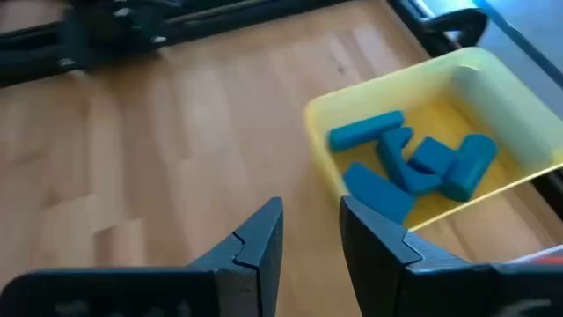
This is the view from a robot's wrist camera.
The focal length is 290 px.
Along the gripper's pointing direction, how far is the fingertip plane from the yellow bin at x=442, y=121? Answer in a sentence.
Counting only the direction the gripper points, the yellow bin at x=442, y=121 is ahead of the jaw tips by 21.0 cm.

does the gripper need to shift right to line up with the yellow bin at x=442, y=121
Yes

